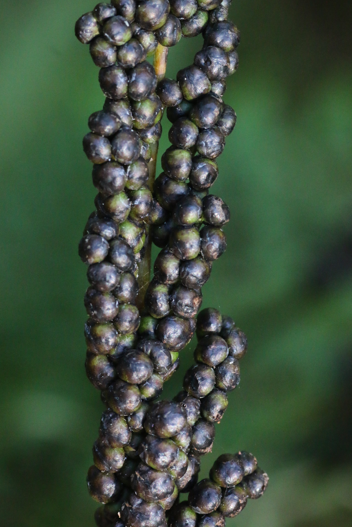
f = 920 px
Query: Depth of the wrinkled dark bead at (165, 419) from the viewer?
[1] 7.0 centimeters
[2] 11.7 centimeters
[3] 4.2 centimeters
Result: [1]
Query: Depth of the plant stalk from the viewer?
[1] 15.3 centimeters
[2] 7.7 centimeters
Result: [2]
Query: I'd like to know the distance between the plant stalk at (150, 183) and the wrinkled dark bead at (165, 419). (in cm)
Result: 2.0 centimeters
Query: From the camera, how far is point (96, 241)?
[1] 4.5 centimeters
[2] 10.6 centimeters
[3] 6.9 centimeters
Result: [3]
